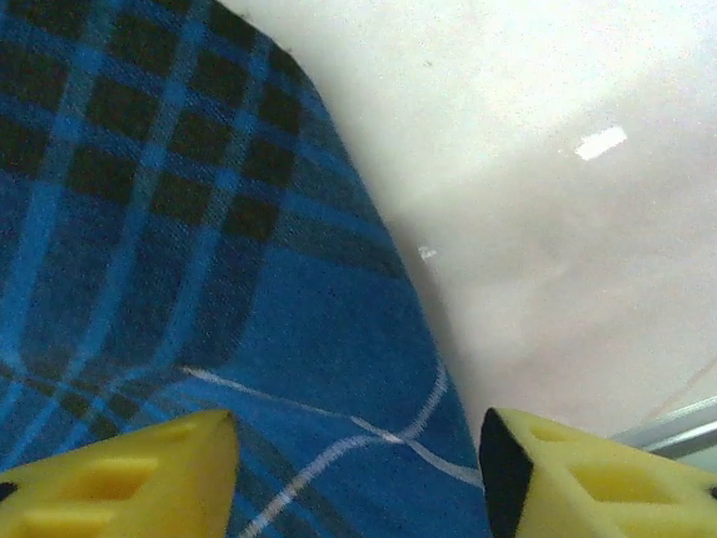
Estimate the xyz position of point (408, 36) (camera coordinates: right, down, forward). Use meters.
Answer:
(0.009, -0.042, 0.089)

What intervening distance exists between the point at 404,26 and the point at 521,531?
0.086 metres

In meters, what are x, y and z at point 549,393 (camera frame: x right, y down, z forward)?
(0.049, 0.032, 0.127)

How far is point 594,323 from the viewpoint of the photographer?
0.380 feet

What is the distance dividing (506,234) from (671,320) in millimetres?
46

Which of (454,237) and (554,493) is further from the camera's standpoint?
(454,237)

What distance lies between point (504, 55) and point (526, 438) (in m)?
0.067

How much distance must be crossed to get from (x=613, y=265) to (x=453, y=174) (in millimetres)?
42

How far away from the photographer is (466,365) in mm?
125

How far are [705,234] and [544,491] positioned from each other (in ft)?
0.234

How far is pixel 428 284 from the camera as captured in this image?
114mm

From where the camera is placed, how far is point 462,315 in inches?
4.62

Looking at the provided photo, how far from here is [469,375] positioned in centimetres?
12.6

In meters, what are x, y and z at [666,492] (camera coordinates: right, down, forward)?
(0.040, 0.029, 0.064)

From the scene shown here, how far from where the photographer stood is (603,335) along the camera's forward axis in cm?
11.7

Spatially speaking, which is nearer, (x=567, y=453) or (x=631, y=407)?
(x=567, y=453)

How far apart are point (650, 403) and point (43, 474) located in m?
0.133

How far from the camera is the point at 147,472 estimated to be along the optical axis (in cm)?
7.0

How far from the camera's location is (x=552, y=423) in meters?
0.084

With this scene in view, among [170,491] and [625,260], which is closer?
[170,491]

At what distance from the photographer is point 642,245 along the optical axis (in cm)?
10.5

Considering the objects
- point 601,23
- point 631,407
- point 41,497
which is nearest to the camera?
point 41,497

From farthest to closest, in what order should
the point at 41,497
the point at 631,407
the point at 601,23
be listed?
the point at 631,407, the point at 601,23, the point at 41,497
